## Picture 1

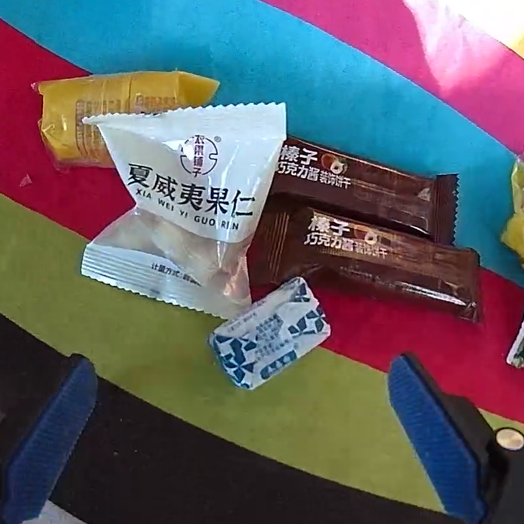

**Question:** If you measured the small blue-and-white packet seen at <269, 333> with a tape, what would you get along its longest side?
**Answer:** 36 millimetres

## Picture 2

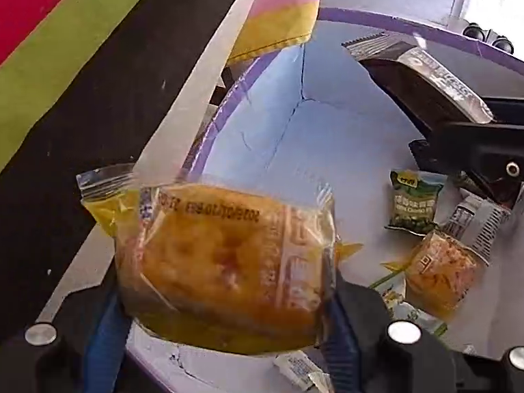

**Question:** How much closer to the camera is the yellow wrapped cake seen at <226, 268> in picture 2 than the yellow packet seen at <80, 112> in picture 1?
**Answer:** 33 millimetres

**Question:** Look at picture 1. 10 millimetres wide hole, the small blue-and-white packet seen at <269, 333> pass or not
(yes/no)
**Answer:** no

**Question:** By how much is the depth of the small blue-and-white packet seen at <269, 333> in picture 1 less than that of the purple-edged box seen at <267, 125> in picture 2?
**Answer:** 236 millimetres

